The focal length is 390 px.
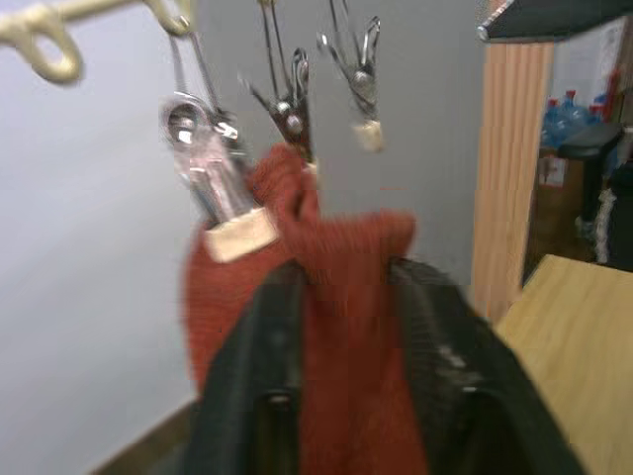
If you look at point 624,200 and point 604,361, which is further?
point 624,200

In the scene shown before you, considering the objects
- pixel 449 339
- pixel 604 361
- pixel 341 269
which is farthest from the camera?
pixel 604 361

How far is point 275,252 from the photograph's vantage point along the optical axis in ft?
0.37

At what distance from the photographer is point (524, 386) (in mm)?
63

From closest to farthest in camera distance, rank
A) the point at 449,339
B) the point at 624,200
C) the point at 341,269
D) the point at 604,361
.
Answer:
the point at 449,339 < the point at 341,269 < the point at 604,361 < the point at 624,200

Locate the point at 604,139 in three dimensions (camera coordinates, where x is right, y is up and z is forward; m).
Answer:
(0.624, 0.206, 0.820)

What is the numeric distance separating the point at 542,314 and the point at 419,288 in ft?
1.05

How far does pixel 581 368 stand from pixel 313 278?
0.28 m

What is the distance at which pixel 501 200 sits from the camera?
32.6 cm

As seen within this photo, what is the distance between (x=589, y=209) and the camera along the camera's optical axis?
89.4cm

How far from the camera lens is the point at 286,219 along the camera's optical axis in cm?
11.3

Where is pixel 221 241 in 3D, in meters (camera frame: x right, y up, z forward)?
(-0.029, -0.002, 0.120)

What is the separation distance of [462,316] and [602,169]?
1009 mm

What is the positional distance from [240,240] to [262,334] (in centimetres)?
5.4

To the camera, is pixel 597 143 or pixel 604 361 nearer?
pixel 604 361

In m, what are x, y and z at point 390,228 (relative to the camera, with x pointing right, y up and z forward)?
(0.019, 0.002, 0.096)

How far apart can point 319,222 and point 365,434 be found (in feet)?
0.20

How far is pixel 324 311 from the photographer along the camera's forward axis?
9.8 cm

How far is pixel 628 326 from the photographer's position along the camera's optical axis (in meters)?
0.31

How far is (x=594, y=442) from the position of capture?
23.2 centimetres

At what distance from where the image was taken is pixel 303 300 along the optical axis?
82 mm

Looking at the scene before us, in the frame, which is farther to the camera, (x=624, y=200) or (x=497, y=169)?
(x=624, y=200)

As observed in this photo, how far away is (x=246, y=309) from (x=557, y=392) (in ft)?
0.91
